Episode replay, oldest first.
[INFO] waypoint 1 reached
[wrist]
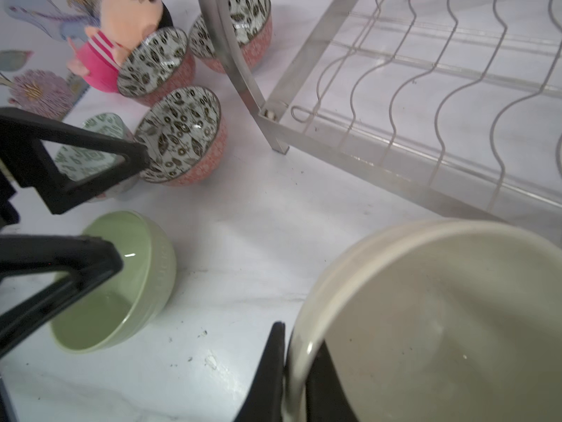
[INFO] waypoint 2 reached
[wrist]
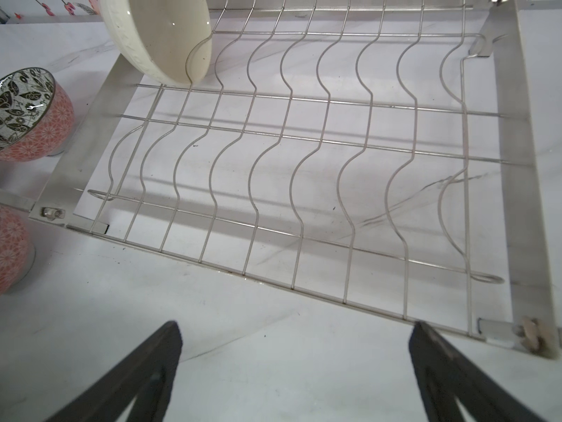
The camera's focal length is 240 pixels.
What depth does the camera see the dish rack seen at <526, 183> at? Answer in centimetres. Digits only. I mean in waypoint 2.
14.0

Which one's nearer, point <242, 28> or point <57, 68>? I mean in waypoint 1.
point <242, 28>

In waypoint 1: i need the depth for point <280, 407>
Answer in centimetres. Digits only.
7.0

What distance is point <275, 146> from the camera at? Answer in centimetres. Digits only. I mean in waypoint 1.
26.1

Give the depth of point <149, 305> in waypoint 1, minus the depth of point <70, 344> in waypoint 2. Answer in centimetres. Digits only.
-3.3

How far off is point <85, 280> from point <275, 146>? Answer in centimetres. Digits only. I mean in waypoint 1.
20.3

